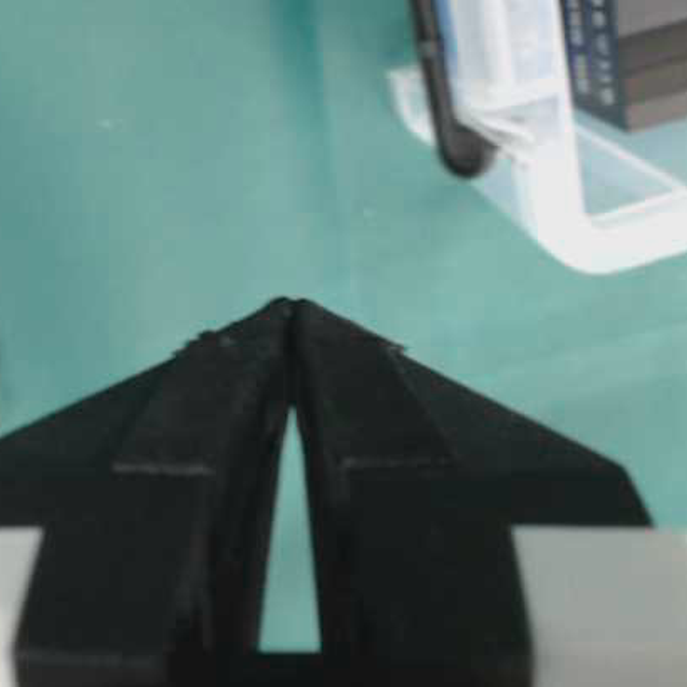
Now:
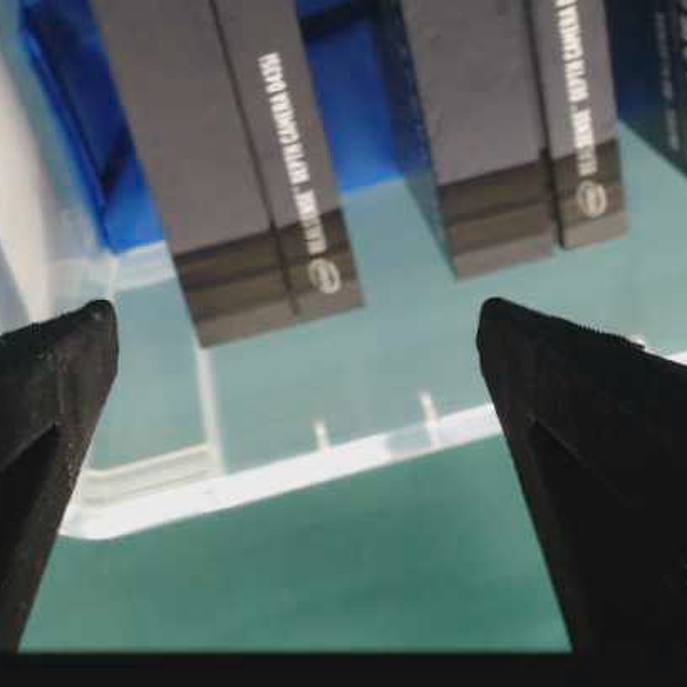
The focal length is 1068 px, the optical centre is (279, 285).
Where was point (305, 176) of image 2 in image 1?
out of view
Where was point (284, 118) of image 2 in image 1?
out of view
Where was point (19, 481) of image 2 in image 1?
on the gripper
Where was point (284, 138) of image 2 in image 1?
out of view
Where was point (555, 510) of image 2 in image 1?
on the gripper
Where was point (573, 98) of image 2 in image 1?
out of view
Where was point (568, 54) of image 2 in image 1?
out of view
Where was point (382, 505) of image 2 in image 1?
[637, 374]
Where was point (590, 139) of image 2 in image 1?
out of view
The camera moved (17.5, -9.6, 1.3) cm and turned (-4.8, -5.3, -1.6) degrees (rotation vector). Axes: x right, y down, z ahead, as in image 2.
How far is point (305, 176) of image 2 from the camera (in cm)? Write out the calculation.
Same point in image 1: out of view, so can't triangulate
Depth ≈ 30.7 cm
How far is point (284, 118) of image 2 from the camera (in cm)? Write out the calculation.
Same point in image 1: out of view, so can't triangulate
Depth ≈ 29.8 cm
